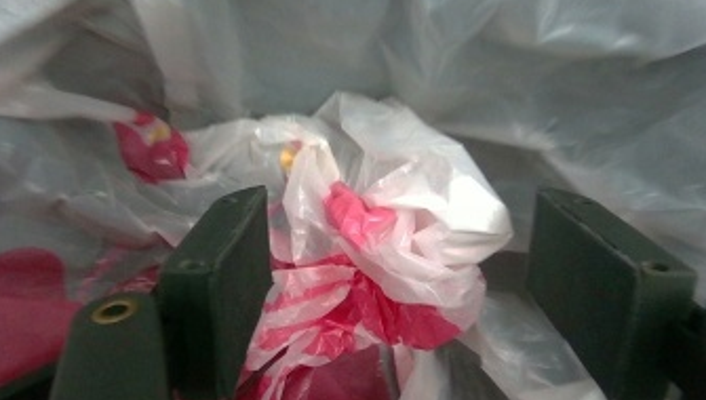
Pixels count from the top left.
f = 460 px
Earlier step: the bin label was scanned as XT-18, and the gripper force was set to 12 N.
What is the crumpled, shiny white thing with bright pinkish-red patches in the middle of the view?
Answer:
A crumpled plastic bag
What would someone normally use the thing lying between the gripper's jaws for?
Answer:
Carrying shopping or other items
What's the camera's distance to the spot at (209, 144)? [cm] Number only.
Answer:
15.7
At what distance from the camera does the crumpled red-and-white plastic bag at (378, 257) appear? [cm] Number only.
Answer:
11.5
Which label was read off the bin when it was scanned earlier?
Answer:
XT-18
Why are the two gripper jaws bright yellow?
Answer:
The gripper jaws aren't bright yellow; they are a dark, blackish green.
